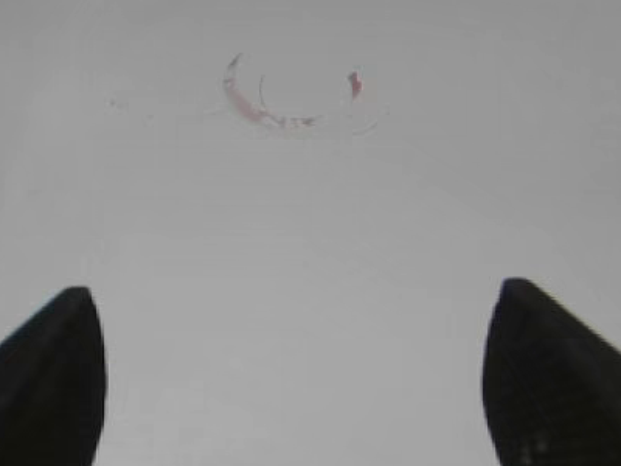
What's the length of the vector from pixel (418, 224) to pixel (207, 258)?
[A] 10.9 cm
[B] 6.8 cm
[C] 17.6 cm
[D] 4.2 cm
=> [A]
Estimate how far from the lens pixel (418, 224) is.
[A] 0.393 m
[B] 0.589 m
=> [A]
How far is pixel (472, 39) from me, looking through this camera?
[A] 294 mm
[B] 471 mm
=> [B]
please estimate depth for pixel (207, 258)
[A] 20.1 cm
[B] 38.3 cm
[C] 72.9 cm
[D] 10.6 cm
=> [B]
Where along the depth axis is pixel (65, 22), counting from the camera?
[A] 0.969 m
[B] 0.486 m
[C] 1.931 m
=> [B]
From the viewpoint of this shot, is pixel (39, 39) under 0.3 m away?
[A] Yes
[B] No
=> [B]
